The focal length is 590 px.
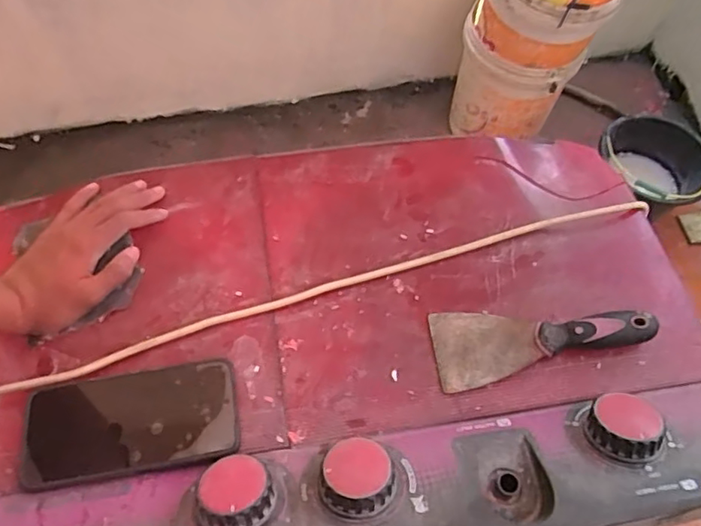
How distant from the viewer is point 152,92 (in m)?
1.749

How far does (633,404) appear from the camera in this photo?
1.535 feet

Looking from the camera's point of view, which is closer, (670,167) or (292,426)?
(292,426)

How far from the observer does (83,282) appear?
515 mm

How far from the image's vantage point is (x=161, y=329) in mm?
525

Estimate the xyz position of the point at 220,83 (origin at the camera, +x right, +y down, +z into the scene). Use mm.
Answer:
(-388, -535, 1759)

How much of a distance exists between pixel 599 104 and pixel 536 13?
0.767 meters

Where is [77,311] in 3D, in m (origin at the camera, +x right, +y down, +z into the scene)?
(-0.238, 0.042, 0.512)

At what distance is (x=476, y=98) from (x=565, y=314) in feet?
4.026

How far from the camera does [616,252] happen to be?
0.591m

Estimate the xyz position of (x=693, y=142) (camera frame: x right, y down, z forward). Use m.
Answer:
(0.919, -0.323, 1.579)

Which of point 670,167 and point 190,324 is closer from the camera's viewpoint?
point 190,324

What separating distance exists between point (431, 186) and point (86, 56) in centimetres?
132.6

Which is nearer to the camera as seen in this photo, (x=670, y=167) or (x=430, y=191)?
(x=430, y=191)

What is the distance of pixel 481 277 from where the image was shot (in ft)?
1.833

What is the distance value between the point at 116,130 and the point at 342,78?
0.718 meters

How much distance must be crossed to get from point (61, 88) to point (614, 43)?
174.3cm

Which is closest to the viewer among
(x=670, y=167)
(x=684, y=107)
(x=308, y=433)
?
(x=308, y=433)

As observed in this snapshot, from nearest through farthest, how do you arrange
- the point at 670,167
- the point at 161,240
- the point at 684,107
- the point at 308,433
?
1. the point at 308,433
2. the point at 161,240
3. the point at 670,167
4. the point at 684,107

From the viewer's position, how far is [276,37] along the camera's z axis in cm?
169.7

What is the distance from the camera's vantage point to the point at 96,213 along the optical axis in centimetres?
55.0

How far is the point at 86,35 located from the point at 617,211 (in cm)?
142.1

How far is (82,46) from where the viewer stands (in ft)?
5.061
